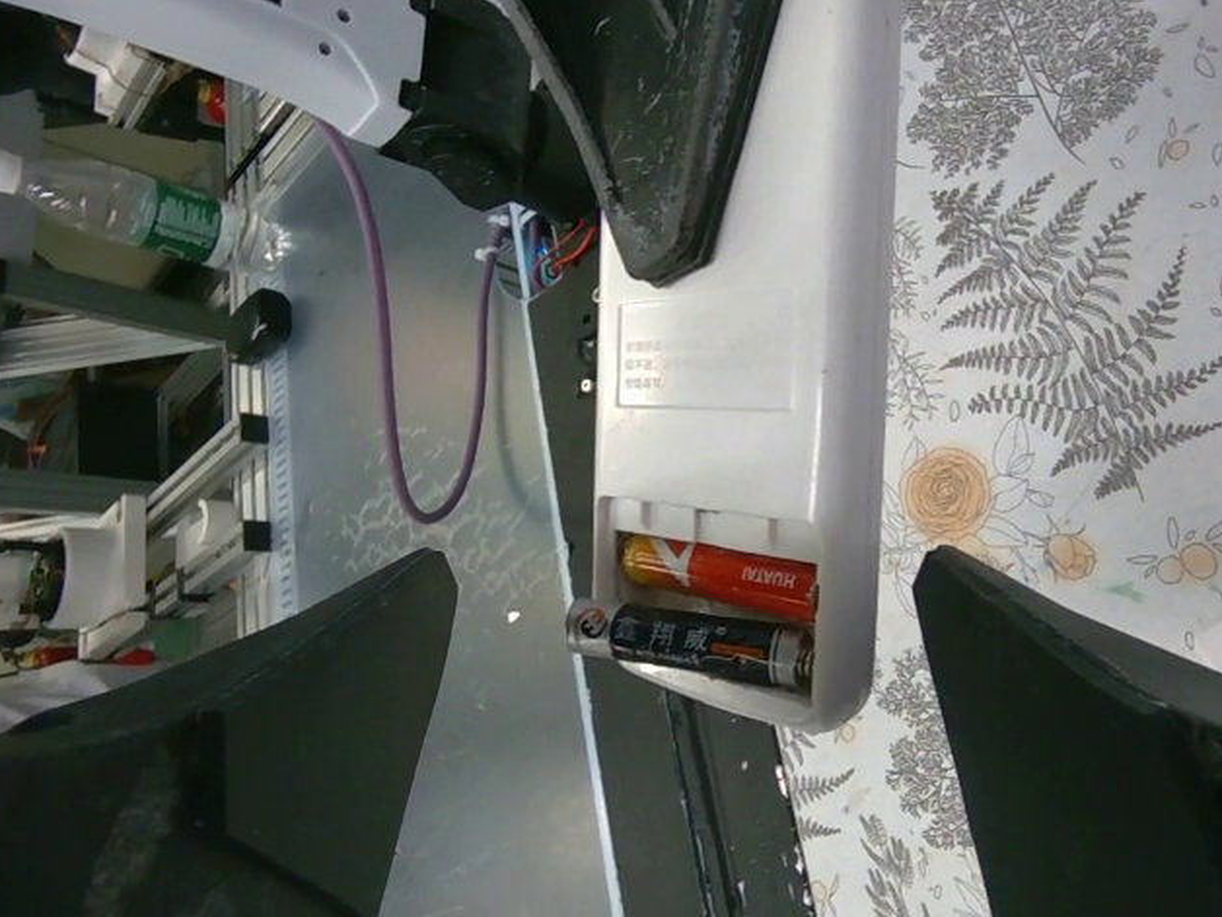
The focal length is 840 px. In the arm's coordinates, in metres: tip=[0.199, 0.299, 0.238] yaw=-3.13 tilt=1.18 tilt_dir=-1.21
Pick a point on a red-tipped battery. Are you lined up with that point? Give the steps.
Red-tipped battery: pixel (763, 585)
Spot straight below the gripper: (684, 562)
Gap right in the picture ≈ 0.020 m
Gap up in the picture ≈ -0.005 m
Picture right, in the arm's axes = (cos(yaw), sin(yaw)) = (cos(-3.13), sin(-3.13)) = (-1.000, -0.012)
Picture up, in the arm's axes = (-sin(yaw), cos(yaw)) = (0.012, -1.000)
Move = gap right × picture right + gap up × picture up = 0.020 × (-1.000, -0.012) + (-0.005) × (0.012, -1.000) = (-0.020, 0.005) m
Target = tip + move = (0.199, 0.299) + (-0.020, 0.005) = (0.179, 0.304) m
Length of the move = √((-0.020)² + 0.005²) = 0.021 m
Lined up (within 0.02 m)? 0.021 ≥ 0.02, so no
